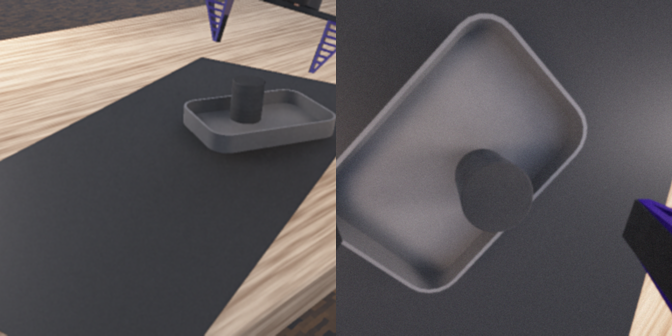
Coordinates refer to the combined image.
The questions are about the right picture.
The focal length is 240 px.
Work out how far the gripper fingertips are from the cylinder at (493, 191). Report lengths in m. 0.029
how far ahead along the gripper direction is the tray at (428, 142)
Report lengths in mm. 69
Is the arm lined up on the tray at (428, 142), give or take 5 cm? Yes.
